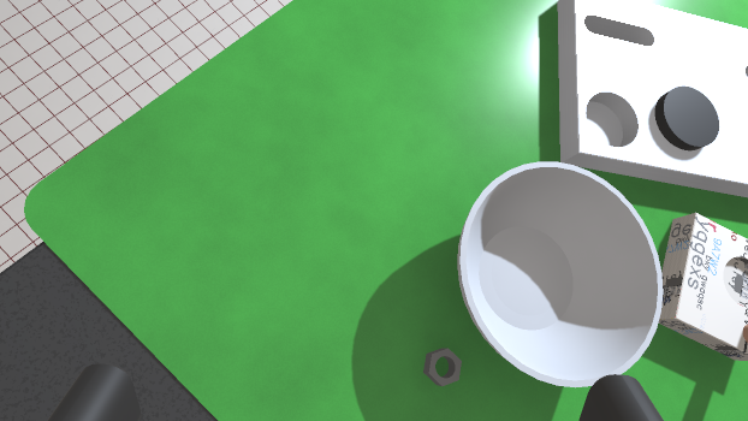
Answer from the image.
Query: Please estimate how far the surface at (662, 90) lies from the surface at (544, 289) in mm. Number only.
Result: 151
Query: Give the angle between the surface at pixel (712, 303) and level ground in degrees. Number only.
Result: 0
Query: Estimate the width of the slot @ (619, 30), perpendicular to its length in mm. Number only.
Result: 14
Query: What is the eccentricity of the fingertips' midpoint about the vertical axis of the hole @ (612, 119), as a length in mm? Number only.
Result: 225
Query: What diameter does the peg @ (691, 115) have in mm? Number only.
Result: 40
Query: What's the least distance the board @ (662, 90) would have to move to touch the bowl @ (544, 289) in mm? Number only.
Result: 28
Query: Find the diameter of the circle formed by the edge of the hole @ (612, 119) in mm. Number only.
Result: 36
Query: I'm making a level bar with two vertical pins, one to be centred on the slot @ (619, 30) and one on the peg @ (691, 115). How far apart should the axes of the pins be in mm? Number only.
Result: 69
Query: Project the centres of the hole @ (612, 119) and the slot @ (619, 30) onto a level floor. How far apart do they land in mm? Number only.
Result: 64
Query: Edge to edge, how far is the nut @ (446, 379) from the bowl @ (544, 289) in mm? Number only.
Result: 18
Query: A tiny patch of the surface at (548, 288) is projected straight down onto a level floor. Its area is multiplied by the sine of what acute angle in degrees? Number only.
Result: 90
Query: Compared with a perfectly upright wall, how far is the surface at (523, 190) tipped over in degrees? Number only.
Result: 31
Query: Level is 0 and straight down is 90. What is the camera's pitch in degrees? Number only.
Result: 70
